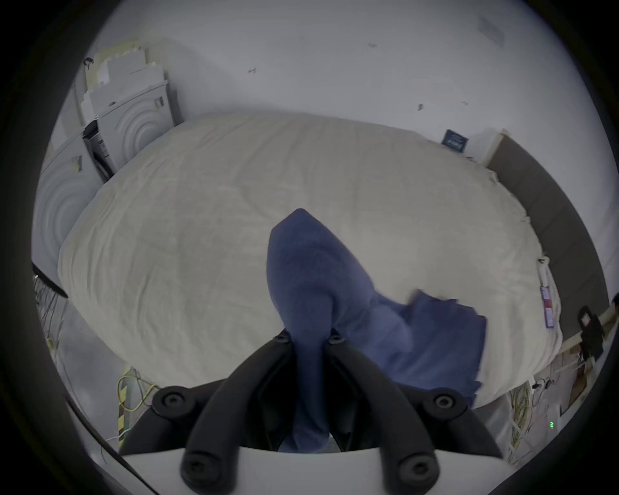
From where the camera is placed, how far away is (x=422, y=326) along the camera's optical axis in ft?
0.767

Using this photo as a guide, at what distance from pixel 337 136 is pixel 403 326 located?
0.665 m

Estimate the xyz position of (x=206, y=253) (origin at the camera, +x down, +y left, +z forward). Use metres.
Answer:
(0.009, 0.183, 0.291)

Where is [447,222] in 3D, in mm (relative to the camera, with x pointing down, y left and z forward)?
(-66, -354, 385)

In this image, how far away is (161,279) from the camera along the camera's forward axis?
252 millimetres

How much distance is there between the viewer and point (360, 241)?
329 mm

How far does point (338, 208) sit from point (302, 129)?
48.2 centimetres

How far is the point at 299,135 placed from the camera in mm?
592

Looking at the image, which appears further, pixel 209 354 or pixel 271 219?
pixel 271 219

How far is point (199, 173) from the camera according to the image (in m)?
0.425

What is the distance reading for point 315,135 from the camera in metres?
0.602

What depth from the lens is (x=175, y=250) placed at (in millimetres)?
287

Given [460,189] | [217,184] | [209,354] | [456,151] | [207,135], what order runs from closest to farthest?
1. [209,354]
2. [217,184]
3. [460,189]
4. [207,135]
5. [456,151]

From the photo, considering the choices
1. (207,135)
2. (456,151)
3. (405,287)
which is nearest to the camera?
(405,287)

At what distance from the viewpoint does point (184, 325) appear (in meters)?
0.218

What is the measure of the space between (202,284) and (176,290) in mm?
51

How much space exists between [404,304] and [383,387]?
0.256 metres

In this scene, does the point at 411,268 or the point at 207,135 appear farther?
the point at 207,135

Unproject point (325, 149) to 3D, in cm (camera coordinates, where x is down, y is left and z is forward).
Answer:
(-31.6, -4.7, 52.9)

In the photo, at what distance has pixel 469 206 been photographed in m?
0.443

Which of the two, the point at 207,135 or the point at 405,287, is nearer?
the point at 405,287

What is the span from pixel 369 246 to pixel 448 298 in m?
0.188

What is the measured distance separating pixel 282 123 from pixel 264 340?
81.2 cm
